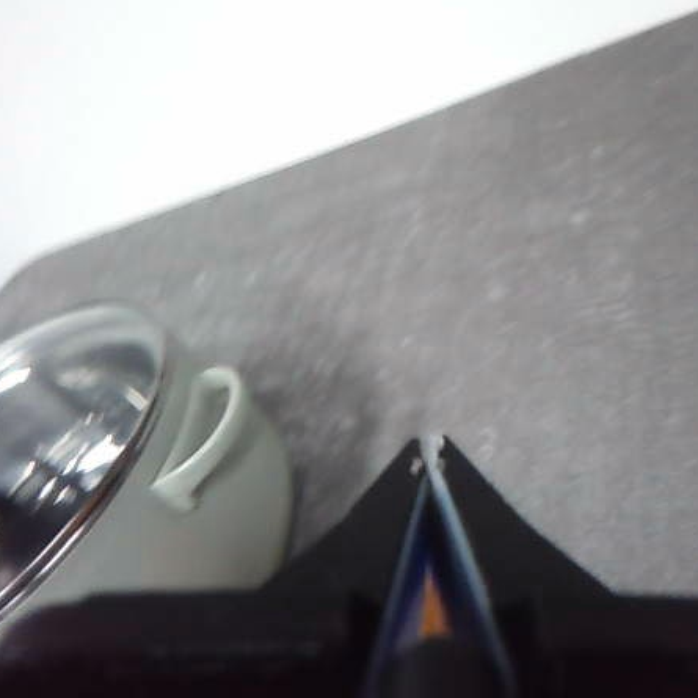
**Question:** Does reaching the pot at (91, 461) mean moving the hand left or right?
**Answer:** Left

**Question:** Does reaching the lid mean moving the hand left or right?
**Answer:** Left

**Question:** Along the approach direction, how far must the gripper still advance to reach the pot?
**Answer:** 252 millimeters

